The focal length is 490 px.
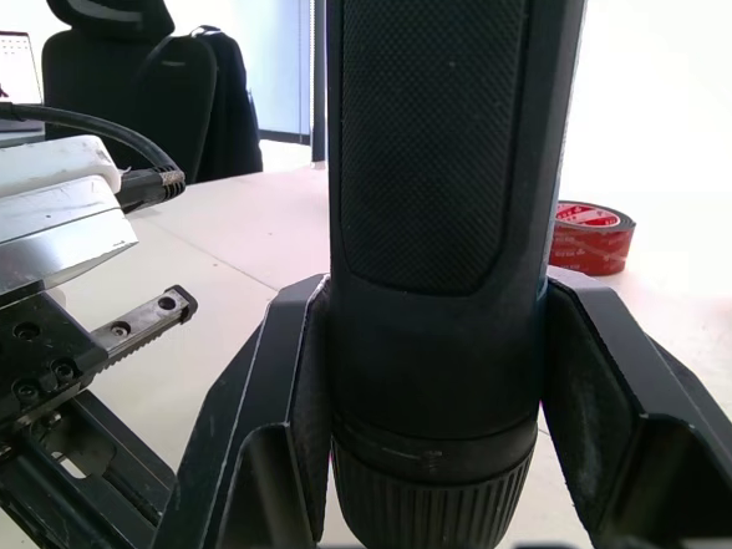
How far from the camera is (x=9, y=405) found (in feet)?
0.37

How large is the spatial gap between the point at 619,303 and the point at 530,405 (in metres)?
0.02

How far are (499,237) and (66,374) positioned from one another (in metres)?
0.12

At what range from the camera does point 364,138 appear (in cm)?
6.5

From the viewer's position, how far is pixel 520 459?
8.1 centimetres

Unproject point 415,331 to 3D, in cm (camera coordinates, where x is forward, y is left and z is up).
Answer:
(7.0, -0.7, -0.8)

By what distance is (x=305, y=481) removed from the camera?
6.6 centimetres

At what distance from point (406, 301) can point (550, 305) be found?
27 mm

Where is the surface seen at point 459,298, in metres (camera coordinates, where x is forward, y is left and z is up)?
(0.068, -0.013, -0.003)

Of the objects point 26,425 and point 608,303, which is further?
point 26,425

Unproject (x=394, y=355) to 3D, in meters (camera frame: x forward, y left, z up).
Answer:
(0.073, -0.004, -0.012)

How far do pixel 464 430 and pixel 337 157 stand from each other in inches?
1.79

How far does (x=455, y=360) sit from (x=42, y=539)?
0.373 feet

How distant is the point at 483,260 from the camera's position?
6.6cm

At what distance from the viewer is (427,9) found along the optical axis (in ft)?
0.19

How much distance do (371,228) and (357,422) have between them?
0.107 feet

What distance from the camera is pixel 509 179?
6.3 centimetres

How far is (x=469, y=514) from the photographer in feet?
0.27

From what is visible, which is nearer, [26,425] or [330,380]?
[330,380]

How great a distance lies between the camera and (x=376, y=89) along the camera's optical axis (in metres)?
0.06
